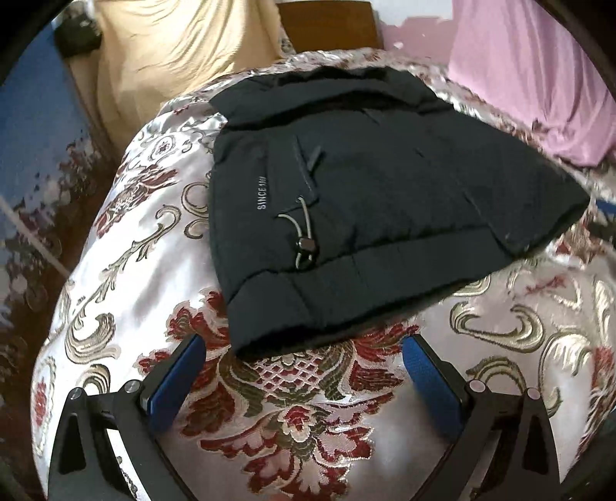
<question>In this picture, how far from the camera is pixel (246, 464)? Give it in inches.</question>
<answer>3.2 inches</answer>
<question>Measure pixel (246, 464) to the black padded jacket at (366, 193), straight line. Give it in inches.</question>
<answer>7.6 inches</answer>
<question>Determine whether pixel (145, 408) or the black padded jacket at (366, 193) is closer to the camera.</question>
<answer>Pixel (145, 408)</answer>
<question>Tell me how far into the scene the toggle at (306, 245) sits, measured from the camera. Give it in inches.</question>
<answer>5.9 inches</answer>
